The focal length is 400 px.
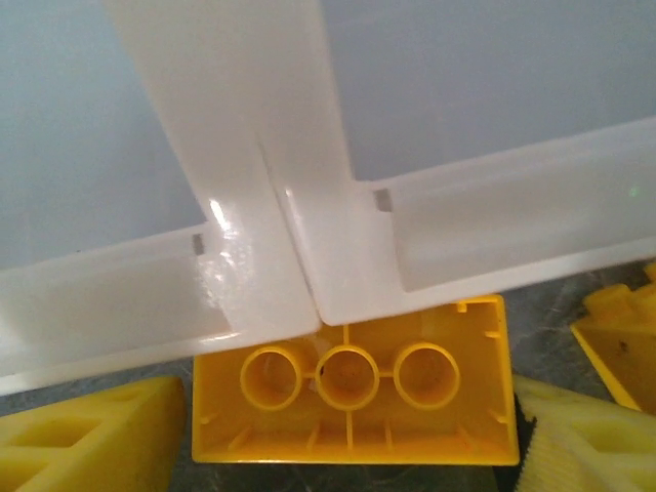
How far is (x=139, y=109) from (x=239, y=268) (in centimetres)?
7.8

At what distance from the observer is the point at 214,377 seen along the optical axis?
0.291 ft

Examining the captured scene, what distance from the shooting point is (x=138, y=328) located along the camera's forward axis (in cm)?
7.4

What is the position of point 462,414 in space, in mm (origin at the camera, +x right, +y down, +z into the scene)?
(30, 36, 86)

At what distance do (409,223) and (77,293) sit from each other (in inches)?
2.38

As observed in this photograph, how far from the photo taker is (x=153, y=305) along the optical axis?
0.237ft

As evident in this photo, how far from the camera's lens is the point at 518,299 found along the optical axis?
101mm

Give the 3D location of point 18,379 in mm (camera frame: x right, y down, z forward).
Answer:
(-59, 26, 77)

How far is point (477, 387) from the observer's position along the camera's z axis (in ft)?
0.277

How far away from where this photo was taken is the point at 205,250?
67 millimetres

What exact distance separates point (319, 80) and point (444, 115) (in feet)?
0.226

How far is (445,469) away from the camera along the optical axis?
0.314ft

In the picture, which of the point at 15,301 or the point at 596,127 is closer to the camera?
the point at 15,301

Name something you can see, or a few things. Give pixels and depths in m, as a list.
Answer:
- yellow oblong brick (349, 395): 0.087 m

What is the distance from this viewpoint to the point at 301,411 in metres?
0.091

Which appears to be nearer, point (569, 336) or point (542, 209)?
point (542, 209)

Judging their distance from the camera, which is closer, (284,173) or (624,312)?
(284,173)

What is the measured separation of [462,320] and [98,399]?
7.5 centimetres
